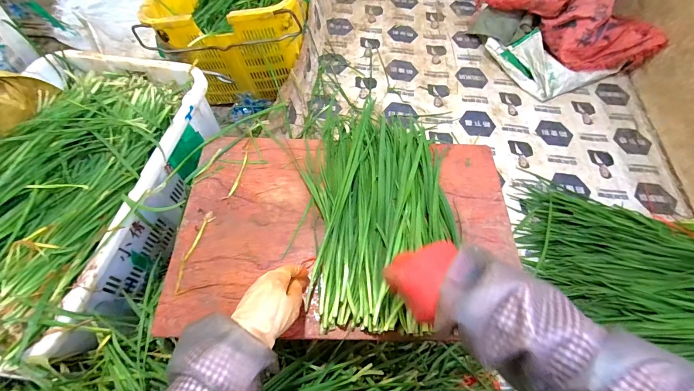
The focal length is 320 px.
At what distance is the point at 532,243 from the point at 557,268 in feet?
0.30

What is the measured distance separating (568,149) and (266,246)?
121.3 centimetres

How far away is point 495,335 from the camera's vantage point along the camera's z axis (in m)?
0.29

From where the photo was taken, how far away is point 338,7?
155.9 cm

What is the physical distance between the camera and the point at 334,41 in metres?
1.43

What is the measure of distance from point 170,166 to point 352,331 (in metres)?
0.54

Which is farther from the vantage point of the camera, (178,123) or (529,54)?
(529,54)

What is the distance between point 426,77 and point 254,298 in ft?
4.02

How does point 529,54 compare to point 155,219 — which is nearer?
point 155,219

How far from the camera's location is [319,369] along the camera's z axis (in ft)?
1.92

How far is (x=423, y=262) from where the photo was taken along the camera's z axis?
347mm

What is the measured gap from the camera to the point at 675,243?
86.4 cm

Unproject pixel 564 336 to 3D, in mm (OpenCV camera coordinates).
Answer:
(185, 120, 272)

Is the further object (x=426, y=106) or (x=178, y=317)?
(x=426, y=106)

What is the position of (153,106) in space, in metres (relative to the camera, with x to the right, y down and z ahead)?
(-0.478, -0.220, 0.786)

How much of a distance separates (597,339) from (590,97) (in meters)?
1.49

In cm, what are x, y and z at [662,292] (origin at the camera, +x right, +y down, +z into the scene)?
(77.6, 23.9, 78.5)

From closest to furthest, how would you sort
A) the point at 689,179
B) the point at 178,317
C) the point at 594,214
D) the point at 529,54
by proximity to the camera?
the point at 178,317 → the point at 594,214 → the point at 689,179 → the point at 529,54

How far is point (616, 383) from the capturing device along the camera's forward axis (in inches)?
10.04

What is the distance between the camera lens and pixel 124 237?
60.5 centimetres

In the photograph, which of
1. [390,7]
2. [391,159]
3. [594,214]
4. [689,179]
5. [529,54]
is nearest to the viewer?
[391,159]

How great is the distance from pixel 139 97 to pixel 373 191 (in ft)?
2.07

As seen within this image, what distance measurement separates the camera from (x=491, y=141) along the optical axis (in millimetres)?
1175
